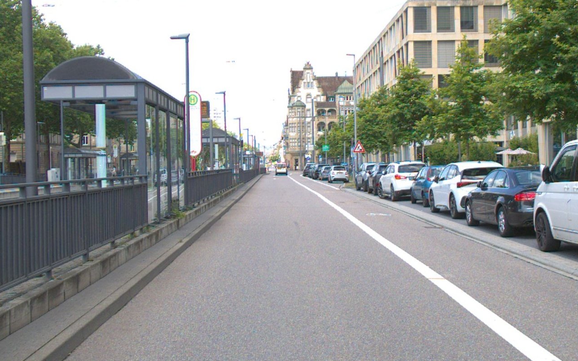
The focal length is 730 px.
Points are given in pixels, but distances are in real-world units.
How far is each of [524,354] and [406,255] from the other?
668 centimetres

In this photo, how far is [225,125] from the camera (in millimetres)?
36441

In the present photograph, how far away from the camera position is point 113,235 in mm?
10185

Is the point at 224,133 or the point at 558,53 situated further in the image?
the point at 224,133

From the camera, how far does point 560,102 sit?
22.7 metres

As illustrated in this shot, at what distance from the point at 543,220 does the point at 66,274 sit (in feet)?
28.7

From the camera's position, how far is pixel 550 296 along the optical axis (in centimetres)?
882

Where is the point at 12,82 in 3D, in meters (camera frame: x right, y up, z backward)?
(-21.30, 7.25, -56.35)

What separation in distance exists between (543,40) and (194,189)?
39.8 ft

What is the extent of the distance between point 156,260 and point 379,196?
25160mm

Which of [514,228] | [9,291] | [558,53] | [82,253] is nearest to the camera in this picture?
[9,291]

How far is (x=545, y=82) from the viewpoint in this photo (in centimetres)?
2252

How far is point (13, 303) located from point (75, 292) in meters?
1.42

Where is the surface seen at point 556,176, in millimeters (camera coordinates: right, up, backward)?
(4691, 69, -12757)

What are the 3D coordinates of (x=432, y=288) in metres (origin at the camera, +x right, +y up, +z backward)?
(1.83, -1.30, -9.30)

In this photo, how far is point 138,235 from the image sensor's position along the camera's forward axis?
38.7ft

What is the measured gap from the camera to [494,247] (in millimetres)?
14288

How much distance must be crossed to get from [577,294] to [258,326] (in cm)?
423

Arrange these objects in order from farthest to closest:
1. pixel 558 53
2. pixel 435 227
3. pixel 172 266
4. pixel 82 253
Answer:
1. pixel 558 53
2. pixel 435 227
3. pixel 172 266
4. pixel 82 253

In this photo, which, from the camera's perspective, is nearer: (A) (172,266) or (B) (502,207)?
(A) (172,266)

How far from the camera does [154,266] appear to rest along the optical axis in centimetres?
1044

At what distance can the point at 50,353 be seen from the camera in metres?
5.64

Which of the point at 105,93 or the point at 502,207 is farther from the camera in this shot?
the point at 502,207
